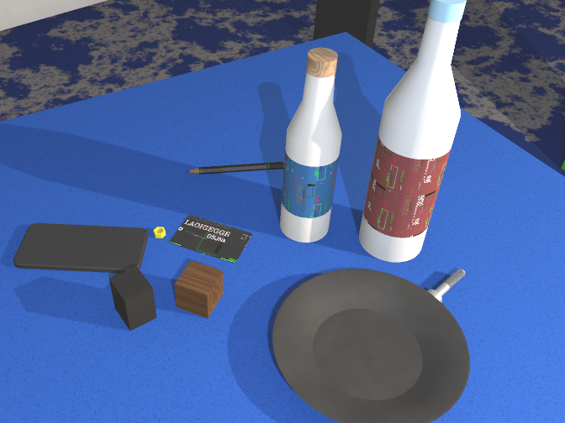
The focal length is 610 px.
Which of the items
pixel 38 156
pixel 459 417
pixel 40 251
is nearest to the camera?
pixel 459 417

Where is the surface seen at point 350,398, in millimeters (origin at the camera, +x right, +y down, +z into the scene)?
(63, 175, 578)

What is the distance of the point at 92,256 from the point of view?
68.9cm

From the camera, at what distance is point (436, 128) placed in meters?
0.598

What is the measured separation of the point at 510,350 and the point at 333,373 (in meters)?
0.188

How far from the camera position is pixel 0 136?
0.863m

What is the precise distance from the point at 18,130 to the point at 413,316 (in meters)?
0.612

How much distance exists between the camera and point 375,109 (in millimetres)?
967

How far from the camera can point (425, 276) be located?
70.7cm

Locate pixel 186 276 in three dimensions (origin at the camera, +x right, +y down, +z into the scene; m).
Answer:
(-0.100, 0.068, 0.637)

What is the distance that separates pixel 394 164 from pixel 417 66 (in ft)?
0.332

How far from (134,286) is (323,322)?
199 millimetres

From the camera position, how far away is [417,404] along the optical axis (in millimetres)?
570

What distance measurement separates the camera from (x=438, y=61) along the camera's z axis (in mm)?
574

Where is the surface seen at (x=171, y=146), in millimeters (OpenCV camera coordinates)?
(-158, -93, 867)

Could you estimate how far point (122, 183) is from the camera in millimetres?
800

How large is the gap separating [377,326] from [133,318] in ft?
0.826

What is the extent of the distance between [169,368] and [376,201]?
28.3cm

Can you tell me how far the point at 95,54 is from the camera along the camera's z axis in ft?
8.450

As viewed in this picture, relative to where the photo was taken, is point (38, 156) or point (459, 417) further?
point (38, 156)

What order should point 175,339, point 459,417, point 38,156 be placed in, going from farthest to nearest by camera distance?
point 38,156 > point 175,339 > point 459,417

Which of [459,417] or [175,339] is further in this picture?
[175,339]
